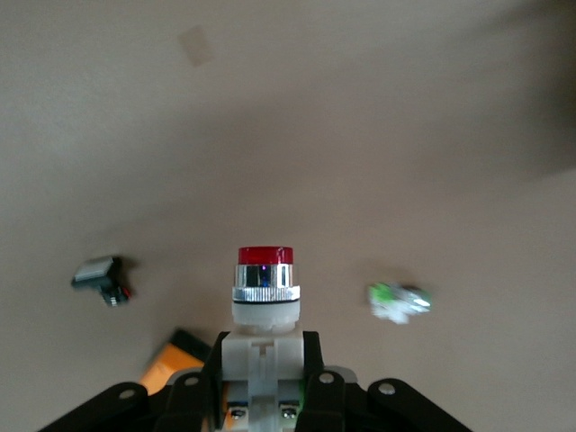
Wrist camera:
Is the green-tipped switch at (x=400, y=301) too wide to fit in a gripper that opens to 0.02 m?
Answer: yes
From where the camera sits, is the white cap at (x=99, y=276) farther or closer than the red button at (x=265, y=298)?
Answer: farther
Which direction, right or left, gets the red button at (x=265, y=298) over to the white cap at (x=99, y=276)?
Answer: left
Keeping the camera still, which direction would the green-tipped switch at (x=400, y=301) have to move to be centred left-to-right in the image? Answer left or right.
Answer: left
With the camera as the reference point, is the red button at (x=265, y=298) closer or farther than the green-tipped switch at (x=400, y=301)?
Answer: closer
